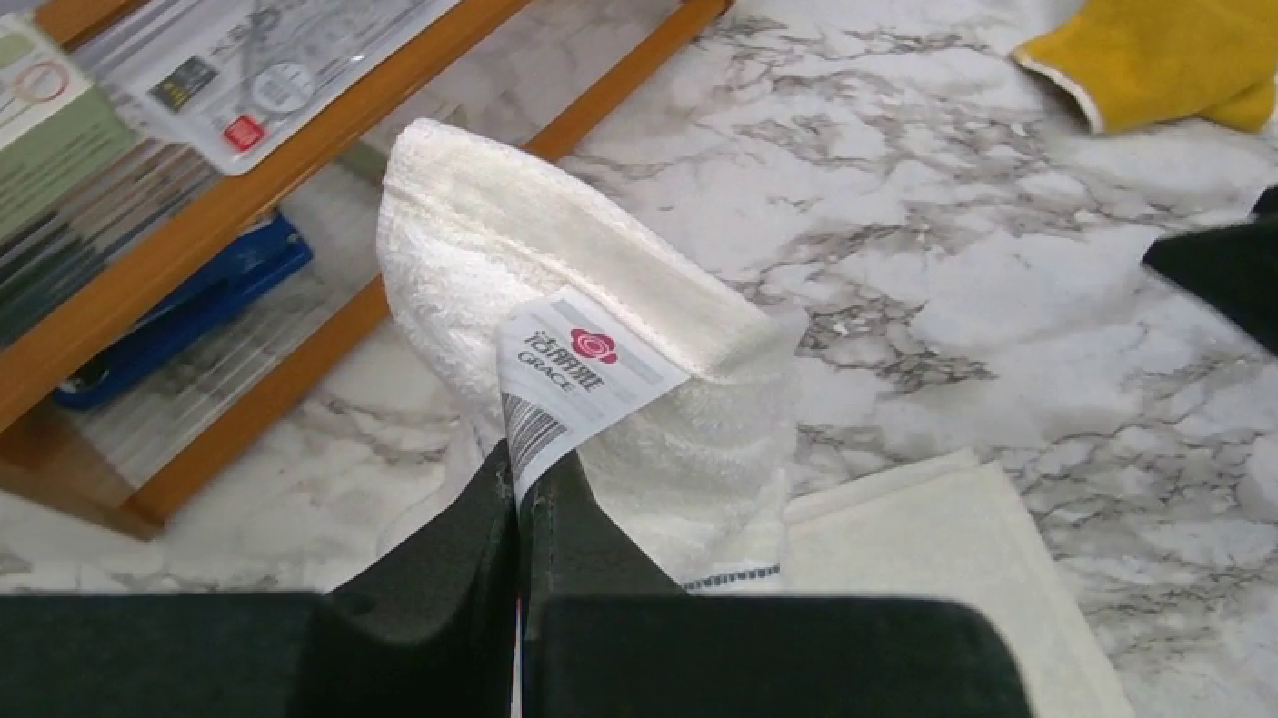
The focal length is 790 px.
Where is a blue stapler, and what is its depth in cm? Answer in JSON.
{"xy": [264, 255], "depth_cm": 42.8}
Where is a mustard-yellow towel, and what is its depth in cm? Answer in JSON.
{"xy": [1195, 39], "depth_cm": 49.4}
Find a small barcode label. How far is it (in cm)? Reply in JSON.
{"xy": [531, 424], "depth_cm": 13.6}
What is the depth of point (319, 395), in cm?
43.3
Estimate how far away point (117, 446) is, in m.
0.417
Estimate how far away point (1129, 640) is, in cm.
39.6
